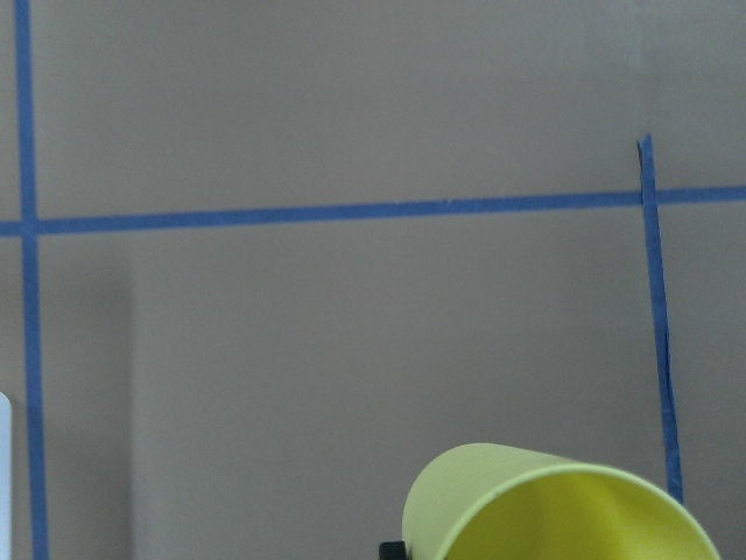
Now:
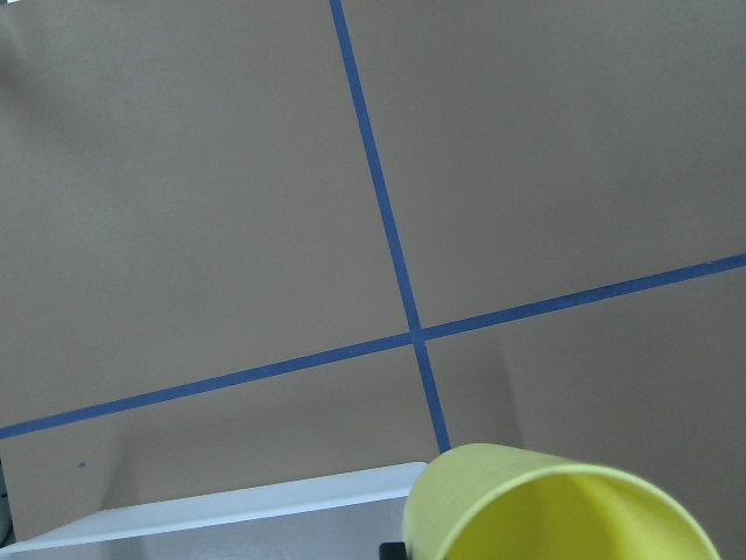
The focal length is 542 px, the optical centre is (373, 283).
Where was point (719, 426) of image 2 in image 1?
[371, 398]
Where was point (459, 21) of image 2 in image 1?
out of view
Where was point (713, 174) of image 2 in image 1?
[428, 101]
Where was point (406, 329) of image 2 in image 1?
[17, 216]
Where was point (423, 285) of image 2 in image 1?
[53, 163]
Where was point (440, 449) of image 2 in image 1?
[27, 376]
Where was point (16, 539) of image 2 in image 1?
out of view
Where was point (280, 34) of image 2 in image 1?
out of view
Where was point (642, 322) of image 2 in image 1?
[310, 259]
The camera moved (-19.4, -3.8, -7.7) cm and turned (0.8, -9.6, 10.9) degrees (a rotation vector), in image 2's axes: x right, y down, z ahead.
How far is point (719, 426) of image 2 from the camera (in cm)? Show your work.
Match in image 1: (371, 398)
Lens distortion: small
With the camera's turn undone = (371, 398) rotated by (-0.8, 9.6, -10.9) degrees = (485, 397)
Disparity in x = 485 - 719 = -234 px
Pixels from centre = 485 - 373 = 112 px
Depth = (focal length * move right - pixels from centre * move ahead) / disparity = (542 * (-19.4) - 112 * (-7.7)) / (-234) = (-10514.8 - (-862.4)) / (-234) = -9652.4 / (-234) = 41.2 cm
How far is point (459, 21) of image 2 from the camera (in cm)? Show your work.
Match in image 1: out of view, so can't triangulate
Depth by eye ≈ 45.9 cm
